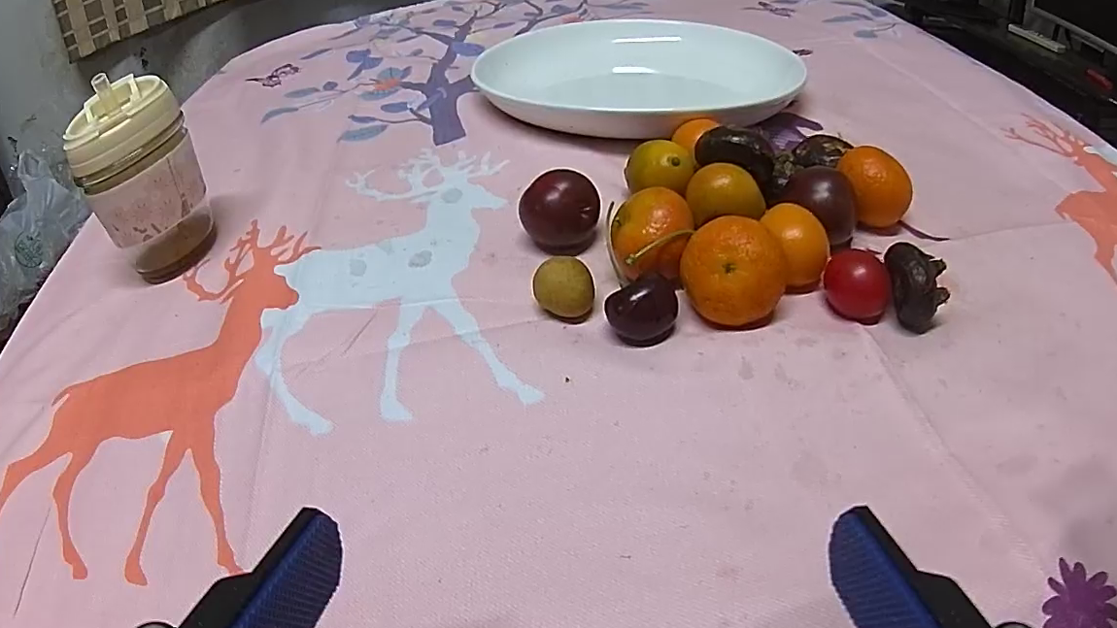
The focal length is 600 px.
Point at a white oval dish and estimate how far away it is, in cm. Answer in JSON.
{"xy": [611, 80], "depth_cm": 45.7}
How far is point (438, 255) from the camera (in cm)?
30.0
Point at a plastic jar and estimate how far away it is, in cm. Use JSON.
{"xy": [131, 154], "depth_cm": 25.8}
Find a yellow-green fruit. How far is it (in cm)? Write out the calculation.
Pixel: (562, 285)
Opposite edges: (563, 256), (563, 318)
Size in pixels = 318 - 256 = 62 px
Actual size ≈ 2.7 cm
Distance = focal length · actual size / size in pixels = 600 · 2.7 / 62 = 26.1 cm
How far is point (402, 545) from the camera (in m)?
0.183
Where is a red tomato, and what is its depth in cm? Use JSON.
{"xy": [854, 277], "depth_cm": 23.5}
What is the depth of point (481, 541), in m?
0.184
